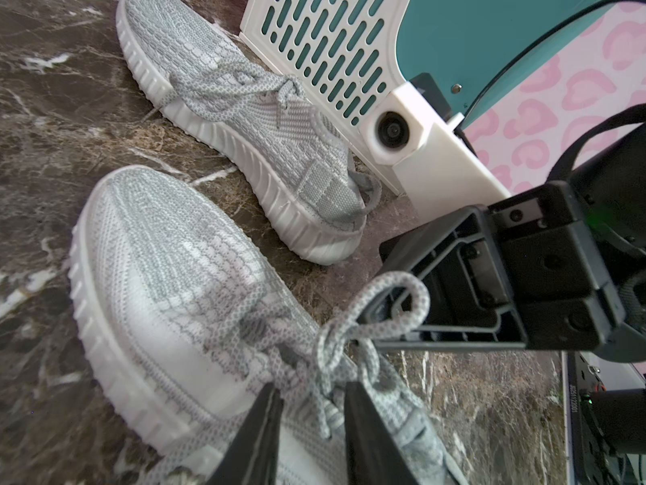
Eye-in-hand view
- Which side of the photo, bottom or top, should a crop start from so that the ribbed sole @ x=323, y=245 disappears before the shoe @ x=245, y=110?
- Bottom.
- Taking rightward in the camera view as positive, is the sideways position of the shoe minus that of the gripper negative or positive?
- Negative.
